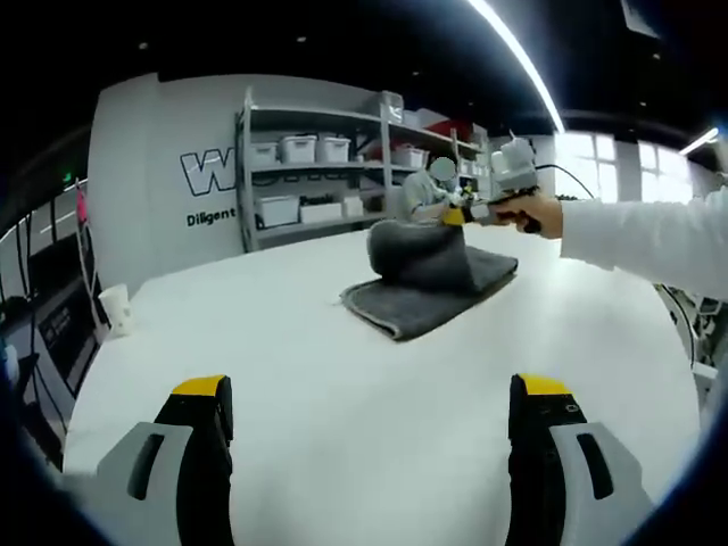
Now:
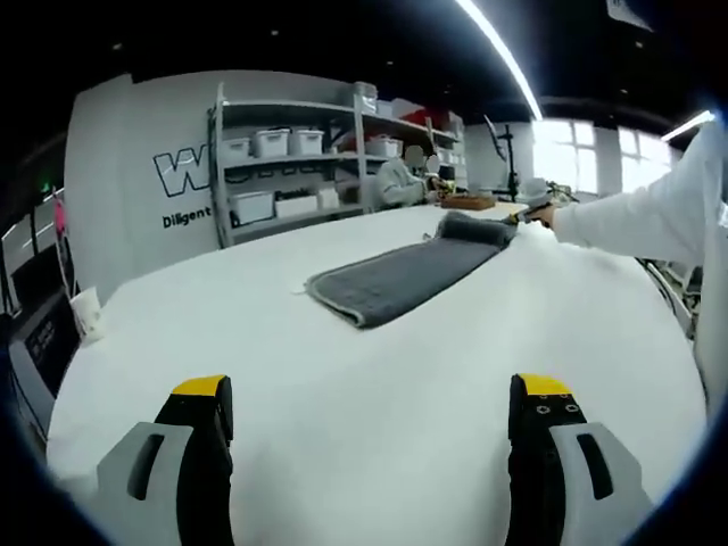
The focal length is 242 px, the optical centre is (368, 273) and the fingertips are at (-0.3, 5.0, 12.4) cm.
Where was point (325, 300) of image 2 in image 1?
[362, 313]
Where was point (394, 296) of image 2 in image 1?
[428, 310]
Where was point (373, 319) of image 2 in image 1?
[408, 332]
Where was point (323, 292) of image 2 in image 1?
[359, 305]
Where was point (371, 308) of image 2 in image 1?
[407, 322]
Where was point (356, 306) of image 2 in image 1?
[393, 319]
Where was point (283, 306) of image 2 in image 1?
[316, 315]
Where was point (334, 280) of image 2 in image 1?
[370, 293]
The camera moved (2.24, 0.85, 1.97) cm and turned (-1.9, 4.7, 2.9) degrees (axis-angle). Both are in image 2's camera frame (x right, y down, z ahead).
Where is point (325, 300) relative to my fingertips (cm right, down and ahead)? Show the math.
Same point in image 1: (362, 313)
Lens distortion: small
Corrected for the turn = (362, 313) rotated by (1.9, -4.7, -2.9) degrees = (344, 306)
Disparity in x = 344 − 325 = 19 px
Pixels from centre = 344 − 368 = -24 px
Depth = (focal length × move right − pixels from centre × move ahead) ÷ disparity = (242 × 2.24 − (-24) × 1.97) ÷ 19 = (542.08 − (-47.28)) ÷ 19 = 589.36 ÷ 19 = 31.0 cm
Right of the camera ≈ -5.6 cm
Down from the camera ≈ 3.6 cm
Offset = (right, down, depth) − fingertips = (-5.6, 3.6, 31.0) − (-0.3, 5.0, 12.4) = (-5.3, -1.4, 18.6) cm
Would closing now pinch that exact spot? no
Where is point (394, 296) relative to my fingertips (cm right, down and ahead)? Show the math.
Same point in image 1: (428, 310)
Lens distortion: too large to triangulate
Depth ≈ 30.2 cm
Right of the camera = (x − centre x) × depth ÷ focal length = (394 − 368) × 30.2 ÷ 242 = 3.2 cm
Down from the camera = (y − centre y) × depth ÷ focal length = (296 − 273) × 30.2 ÷ 242 = 2.9 cm
Offset = (right, down, depth) − fingertips = (3.2, 2.9, 30.2) − (-0.3, 5.0, 12.4) = (3.5, -2.1, 17.8) cm
Would closing now pinch that exact spot? no
